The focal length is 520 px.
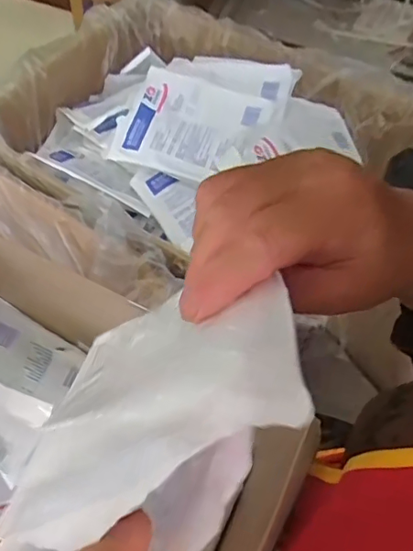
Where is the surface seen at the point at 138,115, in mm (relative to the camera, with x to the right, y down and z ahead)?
(-86, -192, 670)

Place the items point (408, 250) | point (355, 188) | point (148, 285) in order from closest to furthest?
point (355, 188) → point (408, 250) → point (148, 285)

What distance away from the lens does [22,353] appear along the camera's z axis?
0.419m

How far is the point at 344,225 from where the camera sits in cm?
21.3

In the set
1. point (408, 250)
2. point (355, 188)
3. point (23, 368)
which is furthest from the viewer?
point (23, 368)

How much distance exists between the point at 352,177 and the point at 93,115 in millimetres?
658

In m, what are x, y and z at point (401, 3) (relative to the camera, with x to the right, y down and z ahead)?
(0.724, -1.007, 2.261)

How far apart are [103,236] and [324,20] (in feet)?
7.963

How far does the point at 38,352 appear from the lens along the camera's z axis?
42.4 centimetres

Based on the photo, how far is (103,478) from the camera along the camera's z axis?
15.9cm

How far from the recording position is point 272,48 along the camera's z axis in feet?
3.099

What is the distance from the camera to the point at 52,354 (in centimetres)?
42.4

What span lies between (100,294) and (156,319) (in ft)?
0.356

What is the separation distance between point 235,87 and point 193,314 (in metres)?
0.505

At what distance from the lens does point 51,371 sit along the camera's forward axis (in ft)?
1.357

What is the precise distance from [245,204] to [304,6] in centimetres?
278.3

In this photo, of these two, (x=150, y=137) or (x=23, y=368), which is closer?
(x=23, y=368)

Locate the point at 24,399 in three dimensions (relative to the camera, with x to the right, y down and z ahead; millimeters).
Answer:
(-93, 63, 250)

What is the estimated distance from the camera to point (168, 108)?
26.85 inches

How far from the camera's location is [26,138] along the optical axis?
2.760ft

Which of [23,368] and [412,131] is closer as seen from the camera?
[23,368]

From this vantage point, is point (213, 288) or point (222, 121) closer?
point (213, 288)

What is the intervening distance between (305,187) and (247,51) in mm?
832
